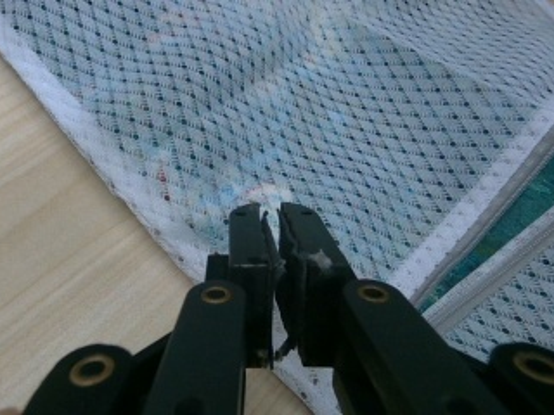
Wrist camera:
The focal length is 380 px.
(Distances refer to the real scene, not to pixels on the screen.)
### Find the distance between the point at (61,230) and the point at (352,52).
158 millimetres

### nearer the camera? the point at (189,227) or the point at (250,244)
the point at (250,244)

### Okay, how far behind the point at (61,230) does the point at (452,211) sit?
32 millimetres

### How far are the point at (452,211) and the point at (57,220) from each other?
155 millimetres

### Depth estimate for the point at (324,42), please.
193 millimetres

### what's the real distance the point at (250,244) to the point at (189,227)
67 millimetres

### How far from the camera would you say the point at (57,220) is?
130 millimetres

